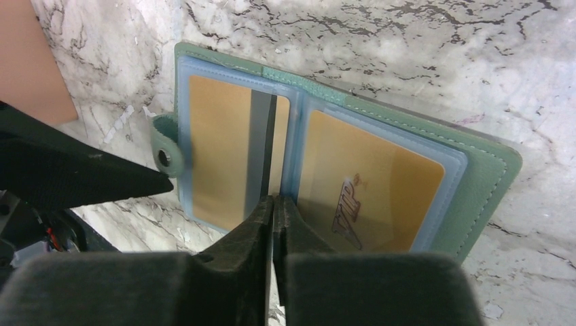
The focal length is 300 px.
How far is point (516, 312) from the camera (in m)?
0.111
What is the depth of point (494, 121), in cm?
9.4
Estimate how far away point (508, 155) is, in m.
0.093
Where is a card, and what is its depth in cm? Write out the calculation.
Pixel: (371, 181)
Endpoints: (302, 169), (422, 221)
Size in pixels = sqrt((422 - 302)**2 + (221 - 169)**2) = 131 px
True size ~ 5.2 cm
Distance = focal length * true size / size in pixels = 300 * 5.2 / 131 = 11.9 cm
